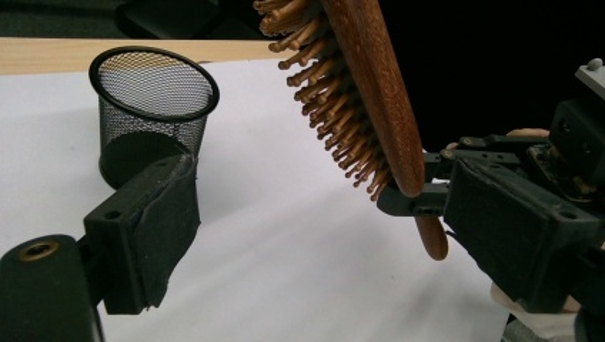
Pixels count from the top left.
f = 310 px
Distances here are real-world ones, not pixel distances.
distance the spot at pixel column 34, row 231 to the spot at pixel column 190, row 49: 36.9 centimeters
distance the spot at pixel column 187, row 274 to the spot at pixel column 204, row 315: 3.5 centimeters
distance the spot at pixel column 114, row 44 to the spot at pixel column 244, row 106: 20.5 centimeters
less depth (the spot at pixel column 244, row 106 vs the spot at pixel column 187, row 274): the spot at pixel column 187, row 274
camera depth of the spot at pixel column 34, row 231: 22.0 centimeters
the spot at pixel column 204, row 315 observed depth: 22.9 centimeters
